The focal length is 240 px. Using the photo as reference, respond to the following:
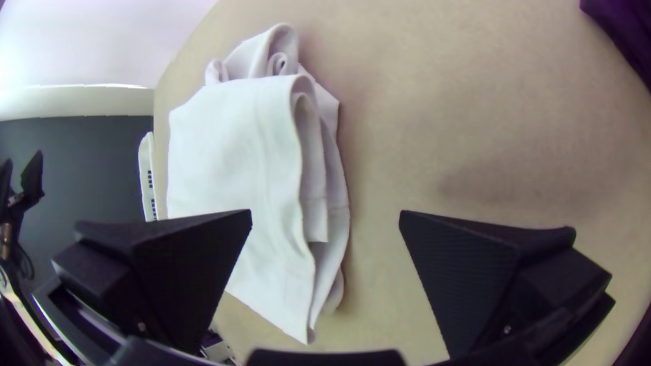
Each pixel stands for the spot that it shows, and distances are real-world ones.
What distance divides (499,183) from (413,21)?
0.11m

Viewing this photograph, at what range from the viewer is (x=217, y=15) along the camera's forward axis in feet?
0.85

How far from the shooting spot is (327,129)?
0.510 feet

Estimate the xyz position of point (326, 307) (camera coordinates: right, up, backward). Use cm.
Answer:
(0.1, -10.3, -17.5)

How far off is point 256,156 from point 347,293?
126 millimetres

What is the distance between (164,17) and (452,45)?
0.64 meters

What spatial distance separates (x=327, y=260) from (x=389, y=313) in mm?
64

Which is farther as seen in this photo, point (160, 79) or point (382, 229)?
point (160, 79)

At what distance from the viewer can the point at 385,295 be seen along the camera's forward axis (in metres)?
0.15

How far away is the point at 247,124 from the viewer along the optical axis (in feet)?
0.42

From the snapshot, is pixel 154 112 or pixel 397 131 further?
pixel 154 112

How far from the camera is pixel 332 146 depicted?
15.5 cm

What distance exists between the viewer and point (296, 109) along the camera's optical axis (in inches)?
4.62

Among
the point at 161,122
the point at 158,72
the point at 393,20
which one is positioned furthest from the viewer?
the point at 158,72

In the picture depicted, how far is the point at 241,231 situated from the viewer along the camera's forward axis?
3.77 inches

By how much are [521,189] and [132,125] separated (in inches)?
68.87

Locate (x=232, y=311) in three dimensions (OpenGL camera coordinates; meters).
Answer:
(-0.155, -0.220, -0.335)

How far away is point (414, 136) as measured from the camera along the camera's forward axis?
0.13m

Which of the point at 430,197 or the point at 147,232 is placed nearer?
the point at 147,232

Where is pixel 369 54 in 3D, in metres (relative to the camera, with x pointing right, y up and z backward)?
(0.029, 0.083, -0.136)

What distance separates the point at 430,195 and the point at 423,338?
11.2cm

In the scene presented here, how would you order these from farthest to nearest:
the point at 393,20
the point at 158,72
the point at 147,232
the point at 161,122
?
the point at 158,72 → the point at 161,122 → the point at 393,20 → the point at 147,232

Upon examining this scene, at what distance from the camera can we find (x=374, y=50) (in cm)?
13.3
